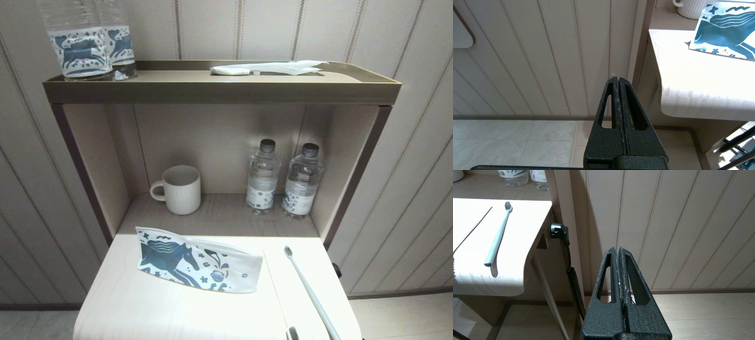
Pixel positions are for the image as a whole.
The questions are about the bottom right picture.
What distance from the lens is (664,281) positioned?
1.082m

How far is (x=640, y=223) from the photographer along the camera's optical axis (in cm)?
73.0

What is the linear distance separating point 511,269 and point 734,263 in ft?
3.762

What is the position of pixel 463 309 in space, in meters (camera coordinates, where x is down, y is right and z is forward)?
(0.343, -0.876, 1.027)

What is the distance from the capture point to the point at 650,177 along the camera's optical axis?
0.588 m

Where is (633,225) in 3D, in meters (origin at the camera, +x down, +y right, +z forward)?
(-0.132, 0.127, 0.736)

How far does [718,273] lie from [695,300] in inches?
8.84

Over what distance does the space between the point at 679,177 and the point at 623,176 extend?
0.198 meters

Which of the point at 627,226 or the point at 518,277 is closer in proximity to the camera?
the point at 518,277

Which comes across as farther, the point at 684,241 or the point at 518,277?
the point at 684,241

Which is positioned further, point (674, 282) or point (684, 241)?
point (674, 282)

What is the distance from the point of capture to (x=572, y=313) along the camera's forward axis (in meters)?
1.055

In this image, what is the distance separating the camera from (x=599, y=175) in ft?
1.891

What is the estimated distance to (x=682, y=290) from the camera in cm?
116.5

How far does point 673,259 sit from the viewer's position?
3.016 ft

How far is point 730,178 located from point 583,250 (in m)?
0.652

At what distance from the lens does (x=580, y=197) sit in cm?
63.2
